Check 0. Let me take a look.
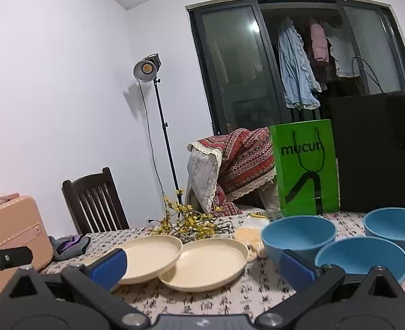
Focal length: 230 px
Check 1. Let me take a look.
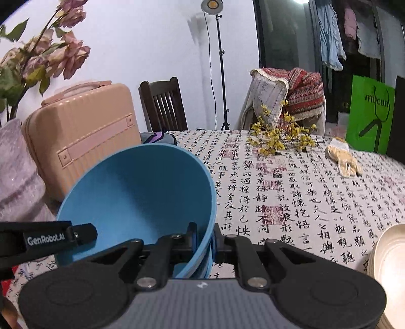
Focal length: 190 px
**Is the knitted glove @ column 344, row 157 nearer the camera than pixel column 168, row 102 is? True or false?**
True

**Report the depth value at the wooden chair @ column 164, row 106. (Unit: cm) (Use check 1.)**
101.8

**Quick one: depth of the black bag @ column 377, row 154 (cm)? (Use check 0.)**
52.6

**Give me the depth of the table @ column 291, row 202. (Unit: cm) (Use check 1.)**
33.8

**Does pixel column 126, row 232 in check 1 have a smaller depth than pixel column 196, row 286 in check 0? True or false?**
True

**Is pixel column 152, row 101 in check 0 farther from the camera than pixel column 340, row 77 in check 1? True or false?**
False

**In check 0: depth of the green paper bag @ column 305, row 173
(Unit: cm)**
64.6

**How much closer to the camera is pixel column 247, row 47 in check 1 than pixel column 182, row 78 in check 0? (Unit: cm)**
55.9

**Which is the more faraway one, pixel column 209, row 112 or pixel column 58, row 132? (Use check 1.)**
pixel column 209, row 112

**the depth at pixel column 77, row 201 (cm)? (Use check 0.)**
100.0

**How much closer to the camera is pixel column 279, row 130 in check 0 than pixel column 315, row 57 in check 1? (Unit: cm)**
79.8

